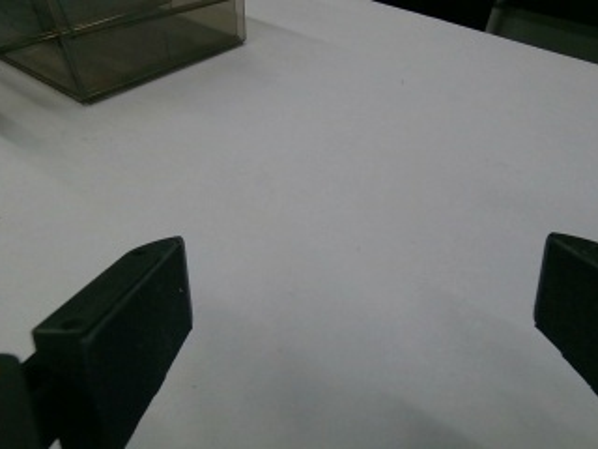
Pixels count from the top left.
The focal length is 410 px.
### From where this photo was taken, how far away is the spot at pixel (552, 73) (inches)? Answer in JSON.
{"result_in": 12.0}

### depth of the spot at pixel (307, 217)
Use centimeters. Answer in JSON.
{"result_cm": 17.5}

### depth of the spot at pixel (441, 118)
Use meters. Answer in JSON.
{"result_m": 0.243}

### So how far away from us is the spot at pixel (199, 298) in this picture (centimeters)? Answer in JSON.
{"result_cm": 14.4}

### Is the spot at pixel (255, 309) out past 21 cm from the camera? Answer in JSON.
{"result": false}

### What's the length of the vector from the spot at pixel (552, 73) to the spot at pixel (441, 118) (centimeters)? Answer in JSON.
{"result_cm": 13.8}

